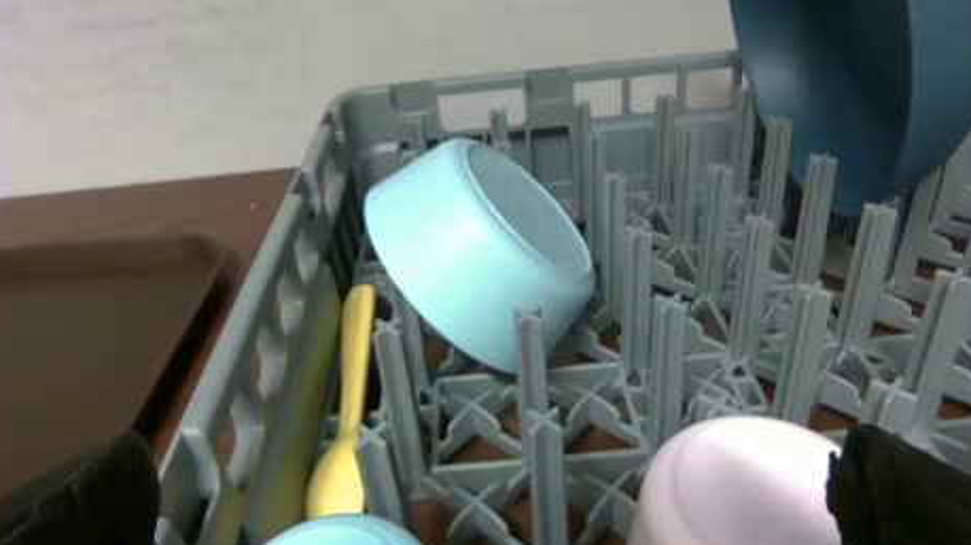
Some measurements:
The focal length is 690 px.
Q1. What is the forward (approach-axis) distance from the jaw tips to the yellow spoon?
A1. Approximately 140 millimeters

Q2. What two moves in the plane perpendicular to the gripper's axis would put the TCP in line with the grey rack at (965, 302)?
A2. Right 178 millimeters and down 55 millimeters

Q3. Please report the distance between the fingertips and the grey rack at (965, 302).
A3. Approximately 238 millimeters

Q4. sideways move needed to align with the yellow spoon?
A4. Left 61 millimeters

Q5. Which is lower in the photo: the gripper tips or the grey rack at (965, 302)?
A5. The gripper tips

